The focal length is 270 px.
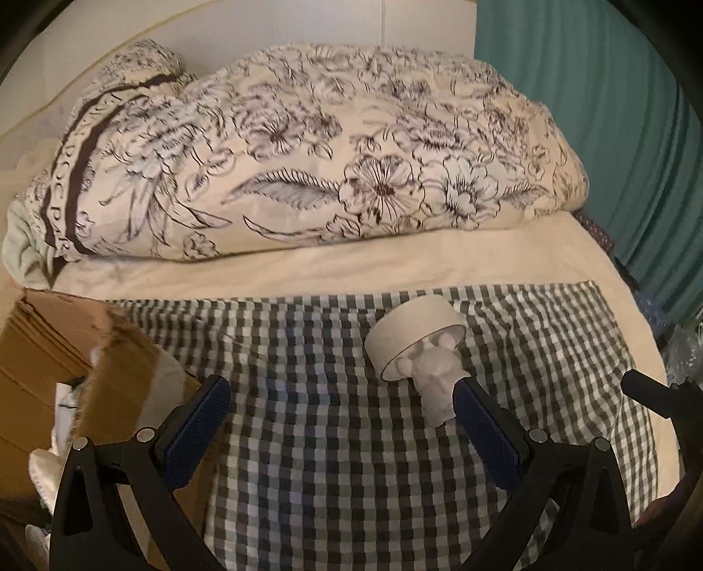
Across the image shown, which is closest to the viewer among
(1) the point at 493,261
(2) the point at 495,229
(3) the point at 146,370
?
(3) the point at 146,370

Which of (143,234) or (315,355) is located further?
(143,234)

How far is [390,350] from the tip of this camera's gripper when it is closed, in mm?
64

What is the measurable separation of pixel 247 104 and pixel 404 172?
0.750 ft

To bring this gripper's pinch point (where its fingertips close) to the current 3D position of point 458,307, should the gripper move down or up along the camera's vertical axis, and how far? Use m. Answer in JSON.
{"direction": "up", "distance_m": 0.028}

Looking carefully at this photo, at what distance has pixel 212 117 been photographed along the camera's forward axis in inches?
10.44

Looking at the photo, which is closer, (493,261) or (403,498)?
(403,498)

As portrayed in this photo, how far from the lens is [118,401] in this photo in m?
0.087

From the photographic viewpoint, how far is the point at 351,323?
270mm

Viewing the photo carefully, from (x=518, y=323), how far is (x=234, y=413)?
0.963 ft

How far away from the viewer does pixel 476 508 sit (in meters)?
0.151

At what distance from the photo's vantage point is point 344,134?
0.942ft

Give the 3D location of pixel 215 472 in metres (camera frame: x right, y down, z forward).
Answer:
(-0.105, 0.144, 0.177)

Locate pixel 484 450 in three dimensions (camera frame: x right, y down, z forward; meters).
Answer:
(0.050, 0.052, 0.075)

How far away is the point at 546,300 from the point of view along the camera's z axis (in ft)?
0.847

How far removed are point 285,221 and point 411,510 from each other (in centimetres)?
31.3

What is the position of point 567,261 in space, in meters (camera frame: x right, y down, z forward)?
(0.354, -0.063, 0.311)

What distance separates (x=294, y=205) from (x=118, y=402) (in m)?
0.260

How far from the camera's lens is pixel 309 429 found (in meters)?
0.206

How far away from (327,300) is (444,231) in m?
0.204

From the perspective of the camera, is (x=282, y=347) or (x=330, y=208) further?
(x=330, y=208)

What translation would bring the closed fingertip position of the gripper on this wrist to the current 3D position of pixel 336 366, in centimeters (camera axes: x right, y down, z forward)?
(-0.4, 2.4, 11.2)

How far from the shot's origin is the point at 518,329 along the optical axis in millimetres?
239

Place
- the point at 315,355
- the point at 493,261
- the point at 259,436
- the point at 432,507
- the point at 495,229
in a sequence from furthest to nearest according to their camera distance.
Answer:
the point at 495,229 > the point at 493,261 > the point at 315,355 > the point at 259,436 > the point at 432,507

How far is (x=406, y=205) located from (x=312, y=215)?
4.38 inches

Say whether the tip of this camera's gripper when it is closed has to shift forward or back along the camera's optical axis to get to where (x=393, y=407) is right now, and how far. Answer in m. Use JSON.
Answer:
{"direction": "forward", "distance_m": 0.087}

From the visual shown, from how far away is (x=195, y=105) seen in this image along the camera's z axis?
10.34 inches
